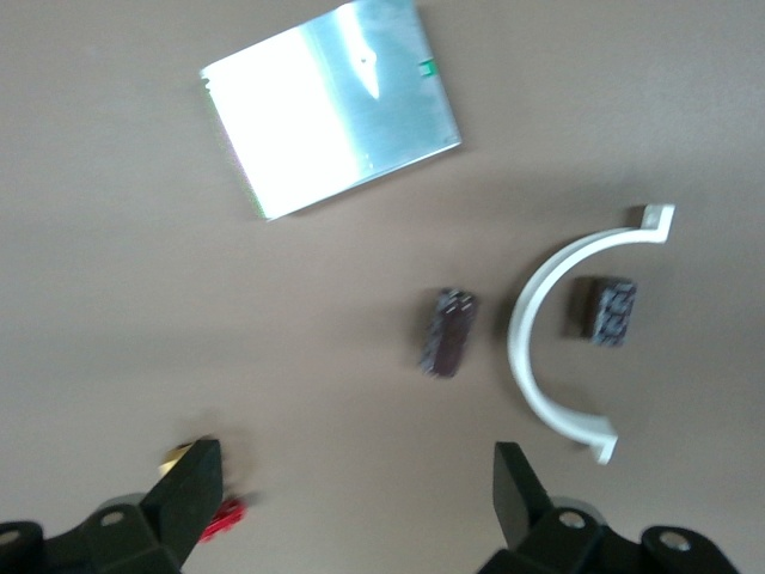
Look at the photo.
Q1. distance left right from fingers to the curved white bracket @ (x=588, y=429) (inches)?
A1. 6.6 in right

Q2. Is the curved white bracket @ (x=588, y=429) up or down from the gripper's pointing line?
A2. Down

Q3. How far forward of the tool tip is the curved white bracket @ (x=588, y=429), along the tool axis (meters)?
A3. Approximately 0.188 m

